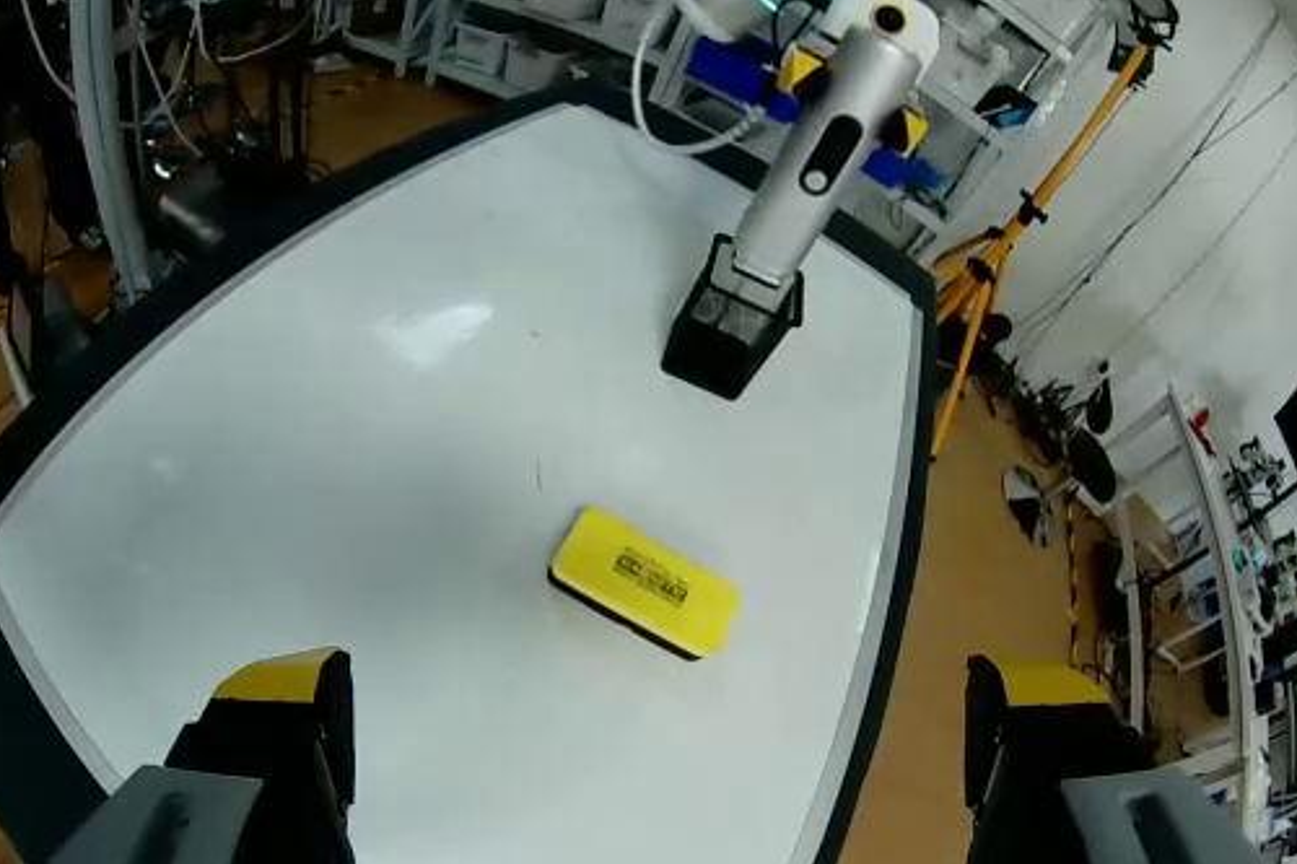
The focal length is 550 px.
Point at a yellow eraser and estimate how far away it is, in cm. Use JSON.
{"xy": [626, 574], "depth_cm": 30.6}
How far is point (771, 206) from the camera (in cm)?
32.1
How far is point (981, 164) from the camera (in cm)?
168.9
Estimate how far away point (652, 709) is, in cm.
28.7
